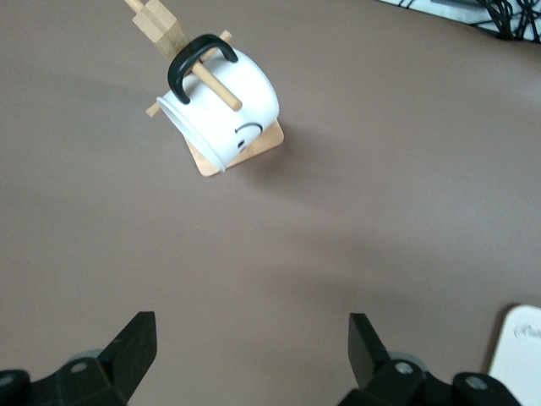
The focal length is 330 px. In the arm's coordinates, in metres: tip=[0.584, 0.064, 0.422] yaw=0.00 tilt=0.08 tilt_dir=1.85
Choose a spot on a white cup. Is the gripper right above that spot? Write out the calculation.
White cup: at (221, 131)
Spot straight below the gripper: (273, 238)
Gap right in the image ~ -0.037 m
Gap up in the image ~ 0.128 m
Image right, in the arm's axes = (cos(yaw), sin(yaw)) = (cos(0.00), sin(0.00)) = (1.000, 0.000)
Image up, in the arm's axes = (-sin(yaw), cos(yaw)) = (0.000, 1.000)
Move = gap right * image right + gap up * image up = -0.037 * (1.000, 0.000) + 0.128 * (0.000, 1.000) = (-0.037, 0.128) m
New position = tip + move = (0.584, 0.064) + (-0.037, 0.128) = (0.547, 0.192) m
Length of the move = sqrt((-0.037)**2 + 0.128**2) = 0.133 m
Lined up (within 0.02 m)? 0.133 >= 0.02, so no
